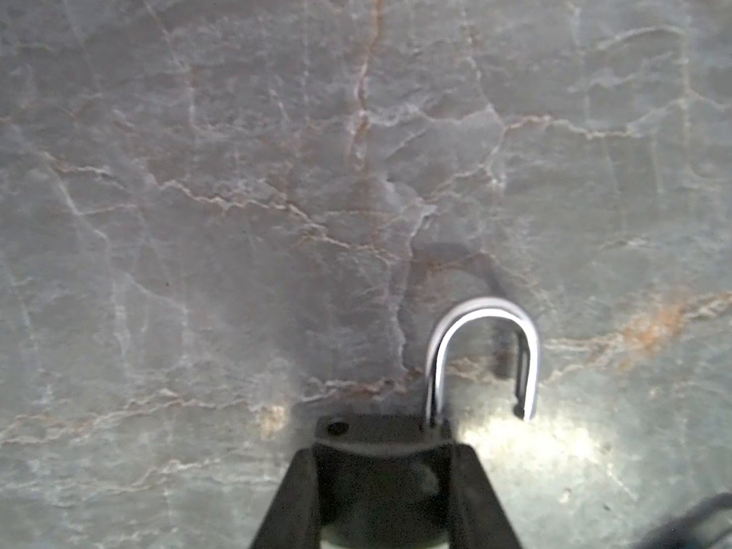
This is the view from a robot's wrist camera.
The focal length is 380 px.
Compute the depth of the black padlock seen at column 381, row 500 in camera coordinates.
9 cm
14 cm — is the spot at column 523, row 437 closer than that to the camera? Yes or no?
yes
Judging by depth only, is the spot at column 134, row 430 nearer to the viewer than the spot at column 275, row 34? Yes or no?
no
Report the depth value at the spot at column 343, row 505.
9 cm
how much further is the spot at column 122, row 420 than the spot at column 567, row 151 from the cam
2 cm
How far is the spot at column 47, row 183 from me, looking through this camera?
9 cm
